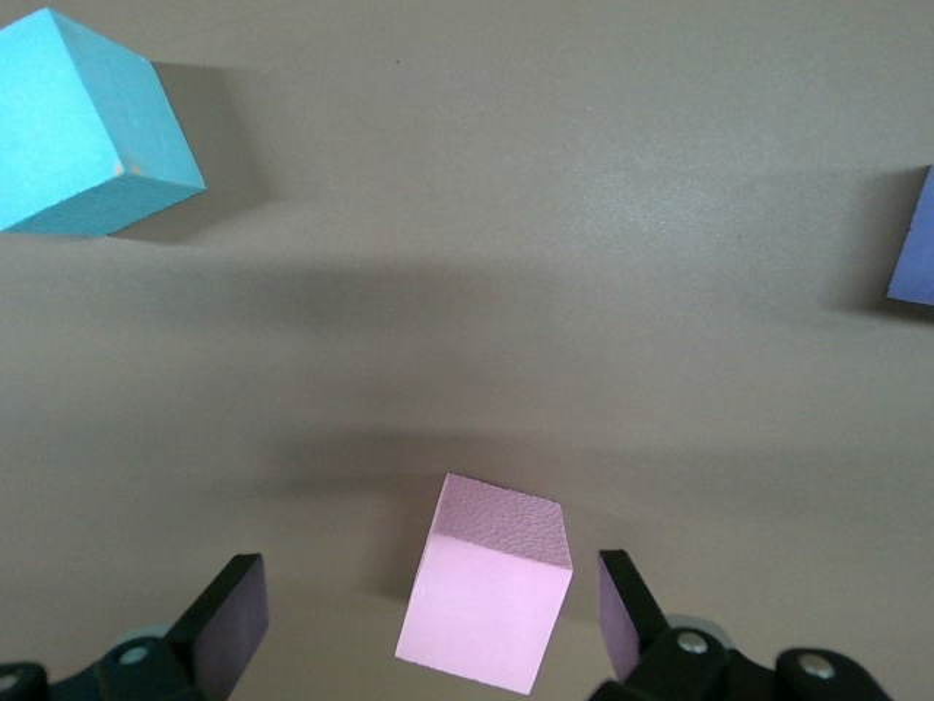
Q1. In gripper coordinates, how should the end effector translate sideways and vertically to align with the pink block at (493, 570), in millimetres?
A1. 21 millimetres right and 36 millimetres down

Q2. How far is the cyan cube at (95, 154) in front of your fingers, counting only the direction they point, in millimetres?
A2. 60 millimetres

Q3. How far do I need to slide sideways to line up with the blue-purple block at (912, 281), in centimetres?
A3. 20.2 centimetres right

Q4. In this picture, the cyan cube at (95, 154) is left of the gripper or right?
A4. left

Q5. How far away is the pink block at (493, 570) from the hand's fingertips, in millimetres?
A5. 74 millimetres

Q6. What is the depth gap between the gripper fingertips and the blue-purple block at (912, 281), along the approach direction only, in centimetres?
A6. 8.5 centimetres

